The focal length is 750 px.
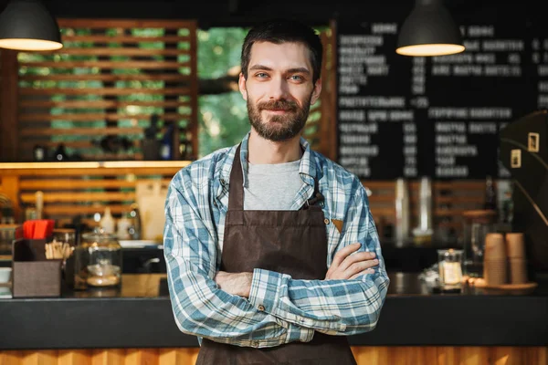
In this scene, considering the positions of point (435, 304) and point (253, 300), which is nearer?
point (253, 300)

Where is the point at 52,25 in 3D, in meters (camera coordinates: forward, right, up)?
(3.68, -1.09, 0.77)

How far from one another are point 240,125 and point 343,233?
846 cm

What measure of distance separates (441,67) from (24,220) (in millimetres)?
3469

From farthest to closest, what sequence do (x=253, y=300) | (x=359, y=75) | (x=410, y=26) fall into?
(x=359, y=75)
(x=410, y=26)
(x=253, y=300)

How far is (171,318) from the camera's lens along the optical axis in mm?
2945

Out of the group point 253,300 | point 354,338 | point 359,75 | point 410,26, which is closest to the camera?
point 253,300

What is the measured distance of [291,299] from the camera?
192 centimetres

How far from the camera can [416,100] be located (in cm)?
581

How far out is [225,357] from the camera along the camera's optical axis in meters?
2.00

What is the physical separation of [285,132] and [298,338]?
544 millimetres

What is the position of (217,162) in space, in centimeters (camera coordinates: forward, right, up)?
(213, -16, 6)

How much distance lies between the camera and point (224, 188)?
207 centimetres

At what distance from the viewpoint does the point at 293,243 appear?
80.2 inches

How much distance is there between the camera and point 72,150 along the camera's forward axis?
20.0 ft

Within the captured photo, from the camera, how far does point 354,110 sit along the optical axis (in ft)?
19.0

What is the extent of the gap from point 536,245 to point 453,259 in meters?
0.37

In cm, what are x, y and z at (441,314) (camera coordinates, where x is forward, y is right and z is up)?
(301, 67, -53)

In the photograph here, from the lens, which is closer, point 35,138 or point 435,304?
point 435,304

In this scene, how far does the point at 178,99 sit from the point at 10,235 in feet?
9.74

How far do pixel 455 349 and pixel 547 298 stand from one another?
0.43 m

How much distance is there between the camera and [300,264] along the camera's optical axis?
2.04 meters

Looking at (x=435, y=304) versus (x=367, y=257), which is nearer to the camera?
(x=367, y=257)
